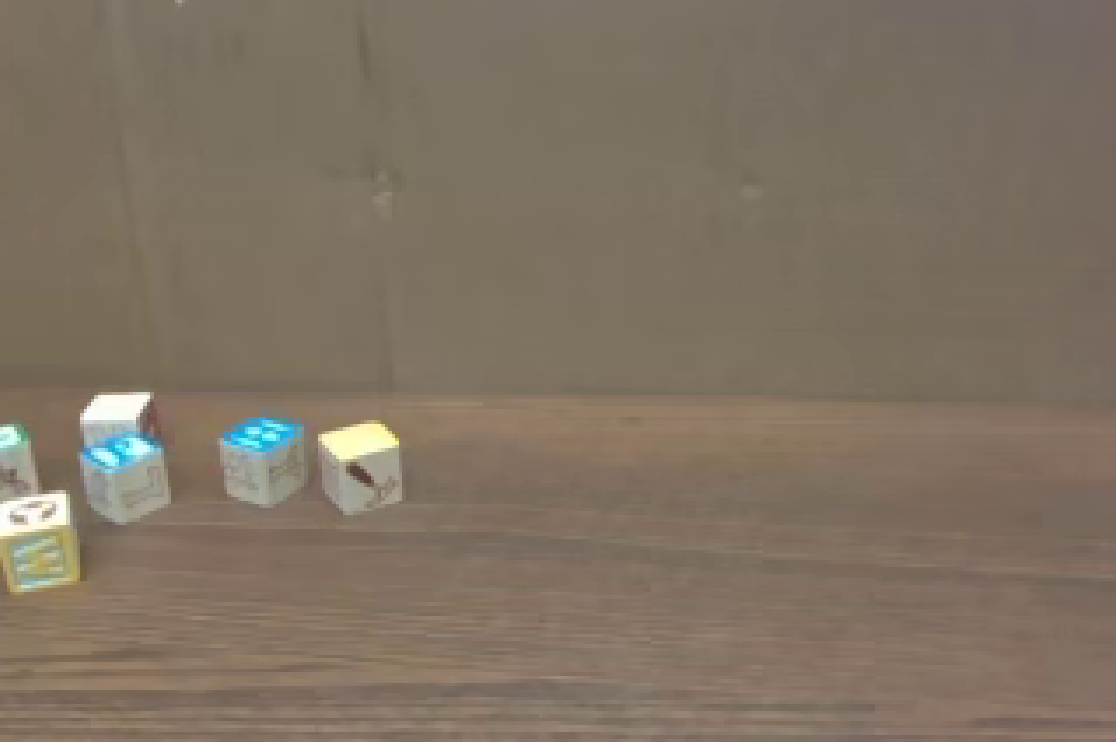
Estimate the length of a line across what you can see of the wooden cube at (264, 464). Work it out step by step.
True size ~ 4.2 cm
Endpoints: (264, 418), (264, 505)
Apparent size = 505 - 418 = 87 px
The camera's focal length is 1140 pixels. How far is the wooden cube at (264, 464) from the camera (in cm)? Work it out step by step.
Depth = focal length * true size / apparent size = 1140 * 4.2 / 87 = 55.0 cm
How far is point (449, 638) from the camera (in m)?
0.435
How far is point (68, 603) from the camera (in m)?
0.478
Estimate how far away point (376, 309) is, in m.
0.646
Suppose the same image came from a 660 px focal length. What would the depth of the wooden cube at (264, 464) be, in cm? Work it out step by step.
Depth = focal length * true size / apparent size = 660 * 4.2 / 87 = 31.9 cm
